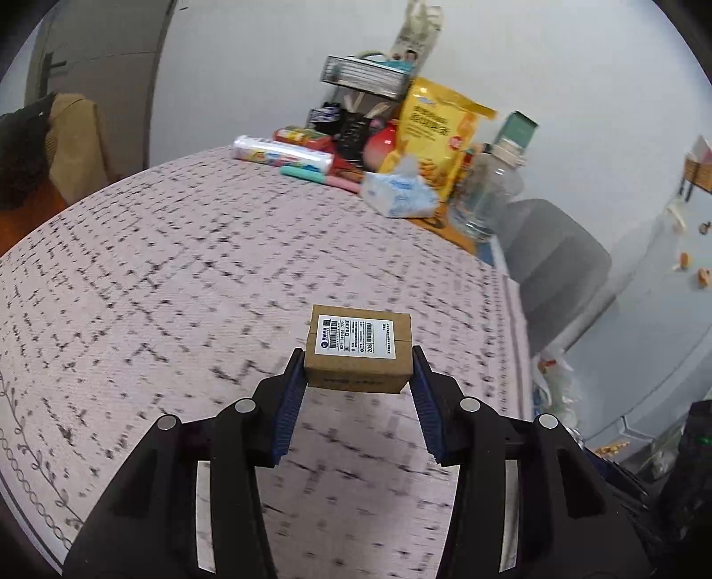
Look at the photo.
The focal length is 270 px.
Camera depth of the yellow snack bag at x=438, y=119 relative to the small cardboard box at x=357, y=350: farther.
The small cardboard box at x=357, y=350 is the target; the vertical direction the yellow snack bag at x=438, y=119 needs to travel in the image is down.
